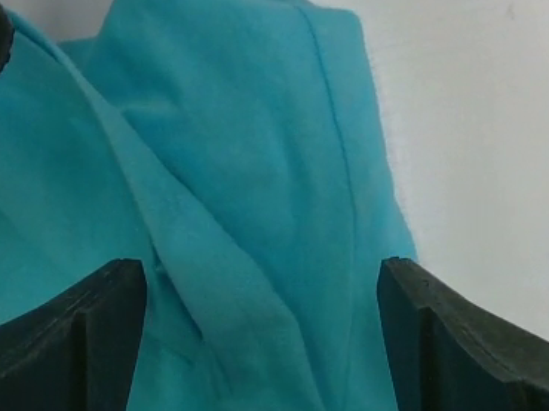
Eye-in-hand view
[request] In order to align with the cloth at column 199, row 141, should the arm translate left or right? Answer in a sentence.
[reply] The cloth at column 199, row 141 is positioned to the gripper's left.
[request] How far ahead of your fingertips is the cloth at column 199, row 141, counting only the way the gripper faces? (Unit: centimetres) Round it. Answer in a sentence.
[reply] The gripper's remaining advance to be level with the cloth at column 199, row 141 is 4 centimetres.
